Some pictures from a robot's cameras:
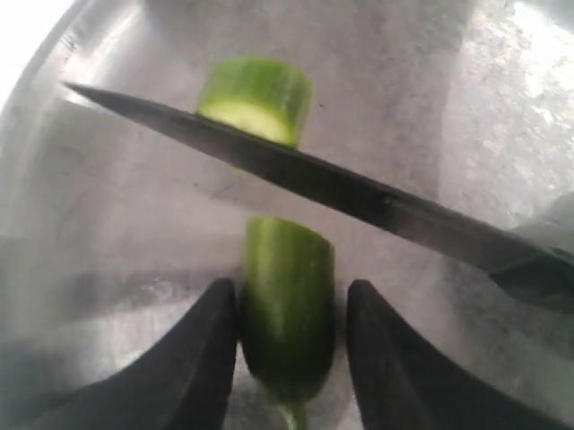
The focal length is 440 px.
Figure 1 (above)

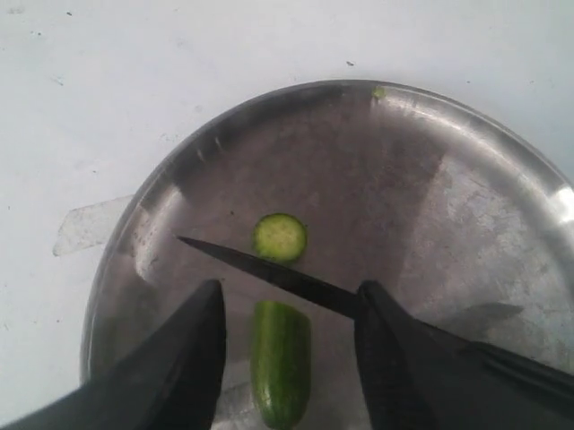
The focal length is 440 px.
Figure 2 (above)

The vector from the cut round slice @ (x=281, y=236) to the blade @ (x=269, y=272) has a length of 0.8 inches.
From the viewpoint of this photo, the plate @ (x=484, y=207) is 9.4 inches away.
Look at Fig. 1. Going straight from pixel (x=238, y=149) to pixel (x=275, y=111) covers 0.6 inches.
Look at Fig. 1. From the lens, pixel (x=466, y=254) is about 5.3 inches away.
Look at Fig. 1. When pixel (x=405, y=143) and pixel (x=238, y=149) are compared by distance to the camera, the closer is pixel (x=238, y=149).
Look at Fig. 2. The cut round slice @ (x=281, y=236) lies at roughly 7.8 inches from the camera.
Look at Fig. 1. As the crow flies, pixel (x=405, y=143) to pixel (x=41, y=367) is 4.8 inches.
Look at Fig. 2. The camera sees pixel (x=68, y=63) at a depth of 9.2 inches.
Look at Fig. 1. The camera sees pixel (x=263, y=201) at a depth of 5.2 inches.
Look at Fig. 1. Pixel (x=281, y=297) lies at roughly 4.1 inches from the camera.
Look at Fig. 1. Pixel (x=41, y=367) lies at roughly 4.3 inches from the camera.
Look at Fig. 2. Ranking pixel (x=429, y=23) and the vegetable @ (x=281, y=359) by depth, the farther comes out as pixel (x=429, y=23).
